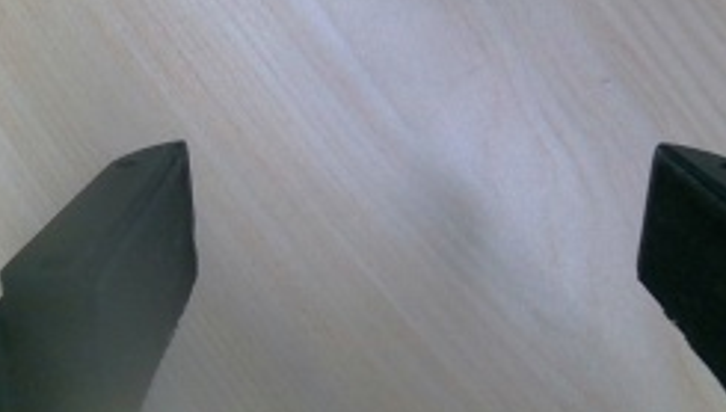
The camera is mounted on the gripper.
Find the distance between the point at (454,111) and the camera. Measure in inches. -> 6.5 inches.
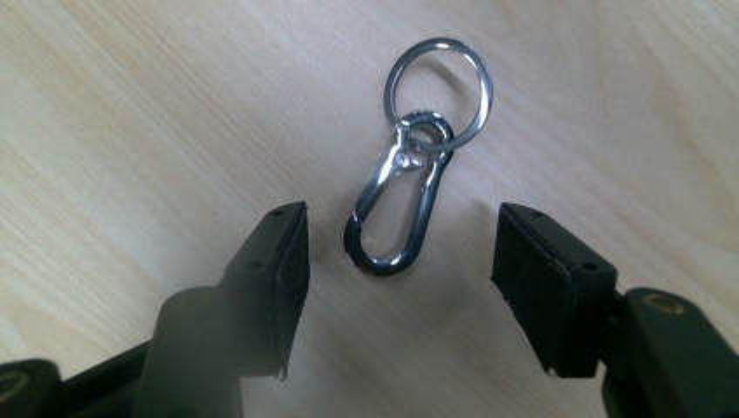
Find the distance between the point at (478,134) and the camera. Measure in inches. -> 4.4 inches.
